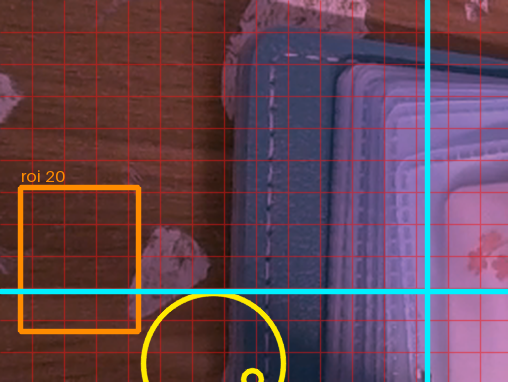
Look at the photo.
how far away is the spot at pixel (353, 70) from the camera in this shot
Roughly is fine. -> About 9 centimeters from the camera.
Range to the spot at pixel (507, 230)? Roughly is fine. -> Roughly 9 centimeters from the viewpoint.
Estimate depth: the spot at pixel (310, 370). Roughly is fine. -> 9 centimeters or so.
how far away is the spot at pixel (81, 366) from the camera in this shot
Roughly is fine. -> Maybe 9 centimeters.
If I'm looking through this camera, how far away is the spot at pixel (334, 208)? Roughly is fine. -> The depth is 9 centimeters.
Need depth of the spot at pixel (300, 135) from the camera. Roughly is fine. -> Roughly 9 centimeters.
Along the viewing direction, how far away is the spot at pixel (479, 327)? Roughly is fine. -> I'd estimate 9 centimeters.
